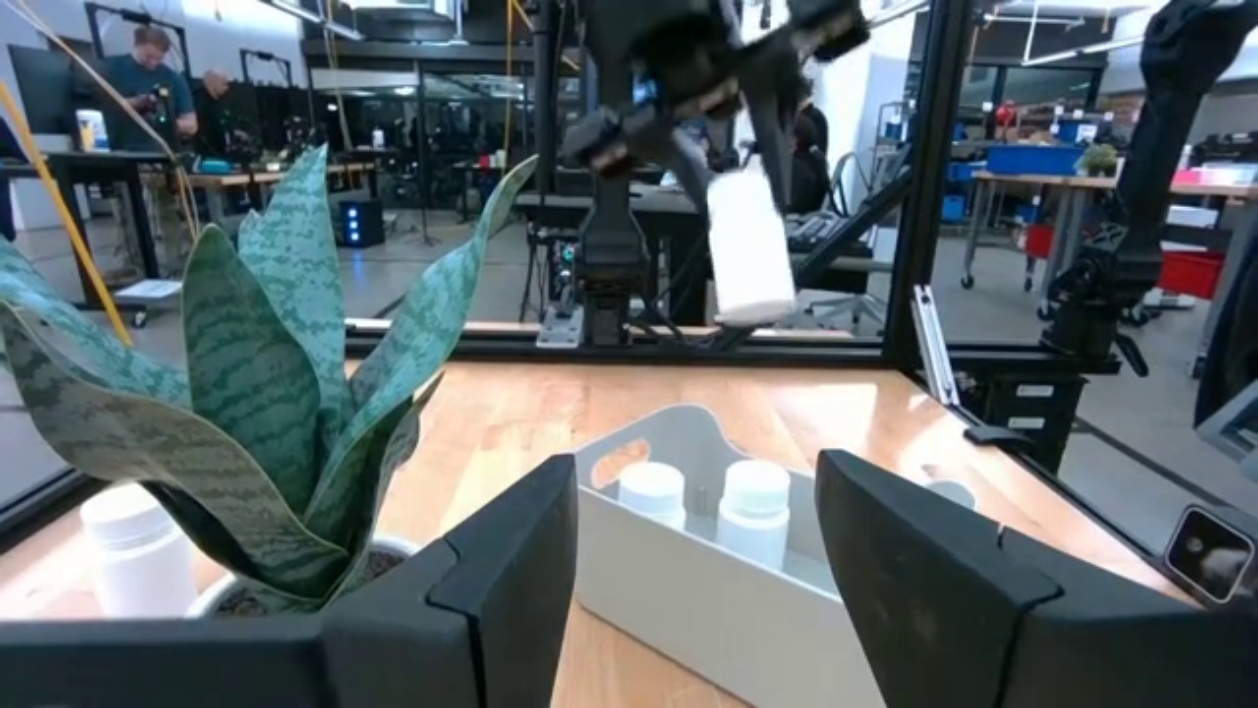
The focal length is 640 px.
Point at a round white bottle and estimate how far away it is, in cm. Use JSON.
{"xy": [753, 520], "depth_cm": 35.3}
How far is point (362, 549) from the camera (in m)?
0.23
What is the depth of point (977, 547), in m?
0.07
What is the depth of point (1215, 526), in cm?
37.2
